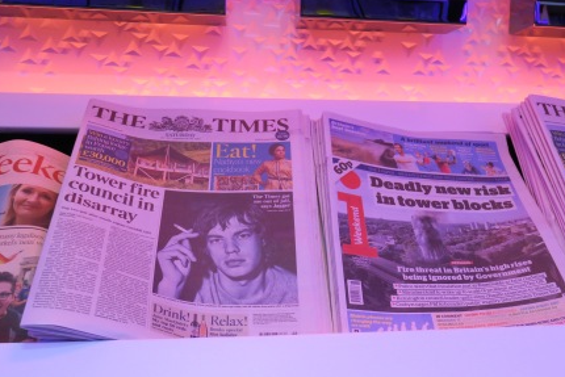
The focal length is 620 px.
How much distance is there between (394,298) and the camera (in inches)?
23.5

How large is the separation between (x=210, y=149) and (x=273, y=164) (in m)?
0.09

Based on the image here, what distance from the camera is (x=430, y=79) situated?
1269 millimetres

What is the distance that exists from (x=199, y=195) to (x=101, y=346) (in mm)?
274

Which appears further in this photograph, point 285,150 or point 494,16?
point 494,16

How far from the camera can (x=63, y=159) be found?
2.48ft

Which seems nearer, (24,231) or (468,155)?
(24,231)

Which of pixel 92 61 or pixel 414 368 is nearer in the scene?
pixel 414 368

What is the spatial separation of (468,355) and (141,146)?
0.47 m

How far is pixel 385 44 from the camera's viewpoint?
1254mm

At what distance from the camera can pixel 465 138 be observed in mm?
840

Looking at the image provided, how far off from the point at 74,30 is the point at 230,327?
32.8 inches

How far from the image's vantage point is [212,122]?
0.82 m

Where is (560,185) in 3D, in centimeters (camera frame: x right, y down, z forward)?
(33, 0, 72)

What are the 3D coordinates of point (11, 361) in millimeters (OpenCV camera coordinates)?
(-182, 117, 432)

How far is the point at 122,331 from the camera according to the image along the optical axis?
51 cm

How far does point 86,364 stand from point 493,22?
110 centimetres

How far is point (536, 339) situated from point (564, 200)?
30 cm

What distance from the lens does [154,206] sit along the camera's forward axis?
0.67m

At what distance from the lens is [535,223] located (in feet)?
2.30

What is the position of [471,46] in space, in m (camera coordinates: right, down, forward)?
(0.39, -0.29, 1.26)

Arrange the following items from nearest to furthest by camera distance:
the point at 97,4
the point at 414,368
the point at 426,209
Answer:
the point at 414,368 → the point at 426,209 → the point at 97,4

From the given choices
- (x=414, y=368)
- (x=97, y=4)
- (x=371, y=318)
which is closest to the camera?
(x=414, y=368)
